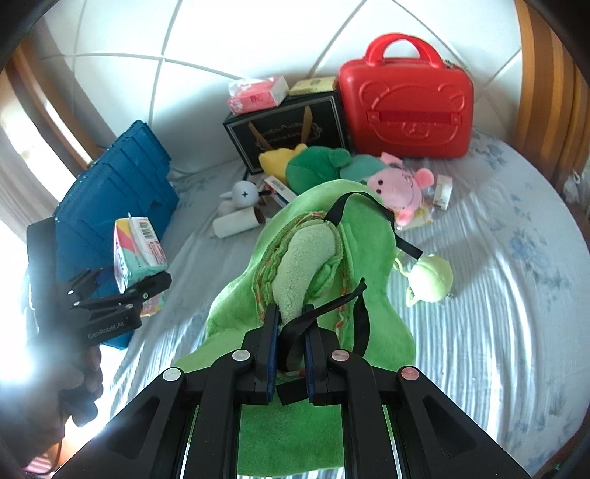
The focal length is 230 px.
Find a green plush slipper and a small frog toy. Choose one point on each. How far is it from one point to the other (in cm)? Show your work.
Green plush slipper: at (306, 258), depth: about 12.5 cm
Small frog toy: at (430, 278), depth: about 26.7 cm
Offset across the image: about 18.7 cm
Depth offset = 26.7 - 12.5 = 14.2 cm
Distance = sqrt(offset across the image^2 + depth offset^2) = sqrt(18.7^2 + 14.2^2) = 23.5 cm
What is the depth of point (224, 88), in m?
0.49
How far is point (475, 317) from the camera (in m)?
0.24
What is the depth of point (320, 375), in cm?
6.9
